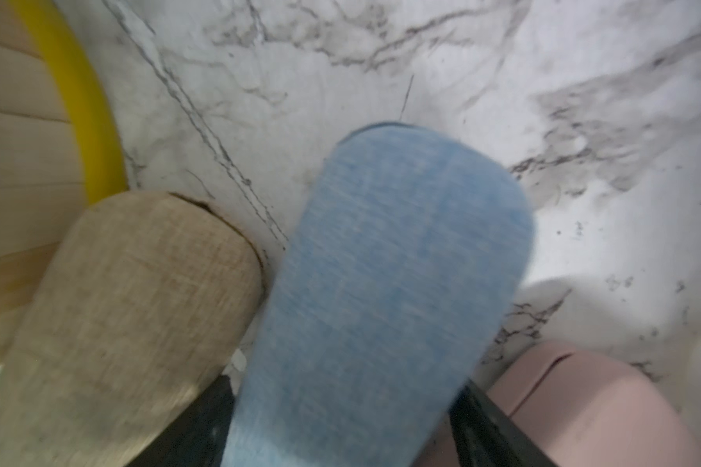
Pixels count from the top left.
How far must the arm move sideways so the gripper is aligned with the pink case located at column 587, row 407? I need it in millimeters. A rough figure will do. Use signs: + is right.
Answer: 74
